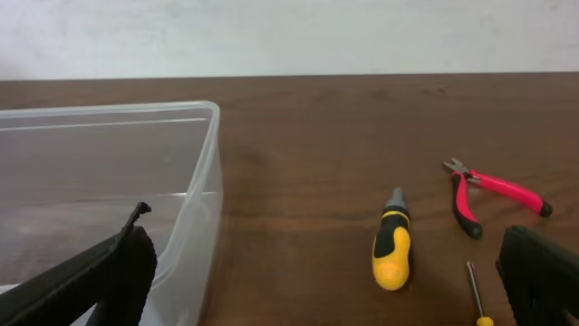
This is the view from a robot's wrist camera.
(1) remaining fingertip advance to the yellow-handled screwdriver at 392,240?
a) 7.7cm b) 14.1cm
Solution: b
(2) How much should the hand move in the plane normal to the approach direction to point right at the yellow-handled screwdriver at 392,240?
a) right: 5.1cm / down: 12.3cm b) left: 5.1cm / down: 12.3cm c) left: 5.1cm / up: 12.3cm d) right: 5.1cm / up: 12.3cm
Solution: a
